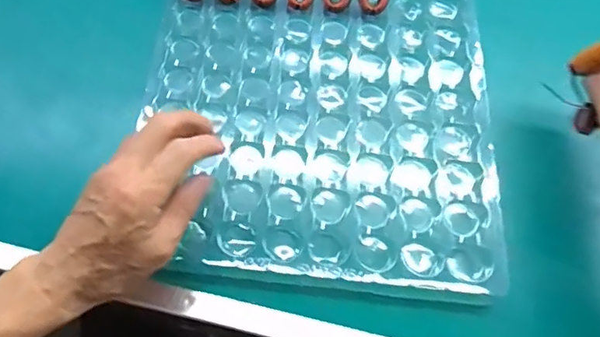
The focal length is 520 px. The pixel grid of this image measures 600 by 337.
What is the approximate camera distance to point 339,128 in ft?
1.469

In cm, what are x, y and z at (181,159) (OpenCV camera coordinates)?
(-7.4, -0.6, 31.3)

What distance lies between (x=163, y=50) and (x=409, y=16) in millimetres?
233

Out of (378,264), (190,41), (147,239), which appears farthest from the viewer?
(190,41)

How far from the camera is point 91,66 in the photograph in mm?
450

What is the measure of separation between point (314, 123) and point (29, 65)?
0.267 metres

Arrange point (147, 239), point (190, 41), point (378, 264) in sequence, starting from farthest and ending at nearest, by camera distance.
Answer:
point (190, 41), point (378, 264), point (147, 239)

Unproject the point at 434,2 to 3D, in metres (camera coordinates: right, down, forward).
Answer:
(0.125, -0.158, 0.500)

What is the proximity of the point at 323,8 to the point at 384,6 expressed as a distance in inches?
2.28

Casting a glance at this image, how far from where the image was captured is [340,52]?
0.470m

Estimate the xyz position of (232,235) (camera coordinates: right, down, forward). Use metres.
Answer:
(-0.053, 0.050, 0.392)

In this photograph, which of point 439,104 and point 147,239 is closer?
point 147,239

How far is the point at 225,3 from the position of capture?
47.7 centimetres

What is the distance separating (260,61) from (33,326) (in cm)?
28.1

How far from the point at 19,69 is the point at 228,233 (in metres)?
0.254

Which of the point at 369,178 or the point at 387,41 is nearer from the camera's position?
the point at 369,178

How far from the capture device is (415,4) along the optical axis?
0.499 meters

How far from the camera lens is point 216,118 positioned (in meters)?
0.443

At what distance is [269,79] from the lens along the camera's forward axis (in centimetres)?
45.4

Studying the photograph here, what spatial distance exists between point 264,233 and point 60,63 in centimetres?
24.9

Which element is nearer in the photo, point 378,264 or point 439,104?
point 378,264

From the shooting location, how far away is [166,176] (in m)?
0.308

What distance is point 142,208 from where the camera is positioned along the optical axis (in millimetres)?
300
